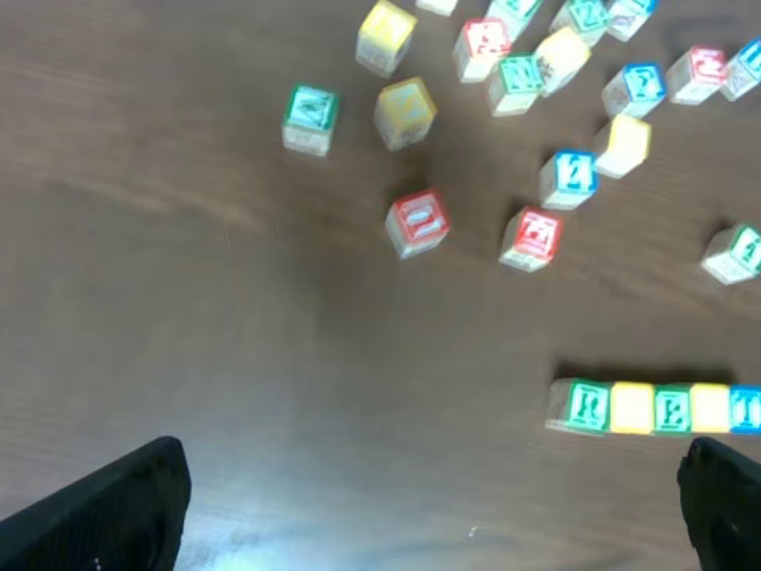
Question: Camera frame question: should the TCP go up or down to point at the green-framed cube at column 311, row 110? Tell me briefly.
Answer: Needs to go up.

Question: How far is the fingertip position from the green block at column 671, row 395? Tell me briefly.
Answer: That's about 30.6 centimetres.

Question: How far away from the viewer does the green-framed cube at column 311, row 110 sit? Tell me briefly.
Answer: It's roughly 33.5 centimetres from the lens.

Question: Do I correct left or right to get aligned with the green-framed cube at column 311, row 110? Tell me briefly.
Answer: It's left for the green-framed cube at column 311, row 110.

